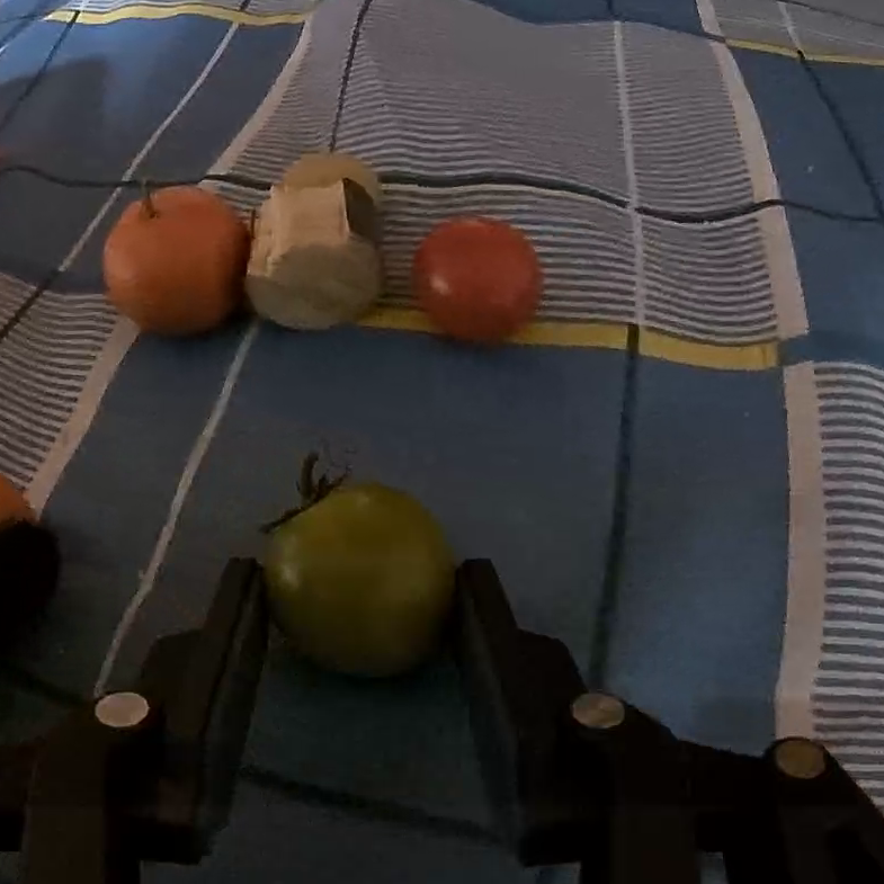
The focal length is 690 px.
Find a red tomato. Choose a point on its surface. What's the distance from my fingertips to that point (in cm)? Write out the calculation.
Where the fingertips would meet: at (364, 584), depth: about 12.9 cm
Red tomato: at (478, 279), depth: about 14.9 cm
Ahead = object depth - fingertip depth = 14.9 - 12.9 = 2.0 cm
Right of the fingertips: about 2.5 cm
Down from the fingertips: about -6.1 cm
Total distance = sqrt(ahead^2 + right^2 + down^2) = sqrt(2.0^2 + 2.5^2 + (-6.1)^2) = 6.9 cm
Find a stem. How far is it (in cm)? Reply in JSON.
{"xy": [148, 199], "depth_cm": 16.3}
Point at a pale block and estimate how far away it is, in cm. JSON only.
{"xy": [318, 262], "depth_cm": 15.5}
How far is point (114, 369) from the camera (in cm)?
17.6
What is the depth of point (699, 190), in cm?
17.2
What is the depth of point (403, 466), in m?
0.15
